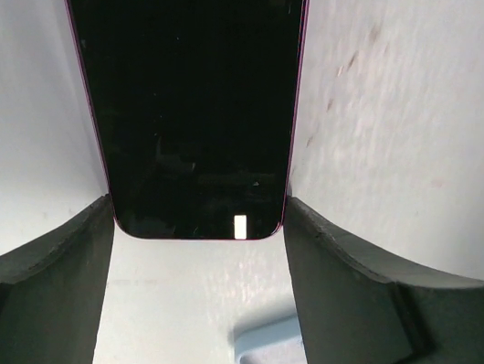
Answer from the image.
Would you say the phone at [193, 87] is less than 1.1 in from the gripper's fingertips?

Nope.

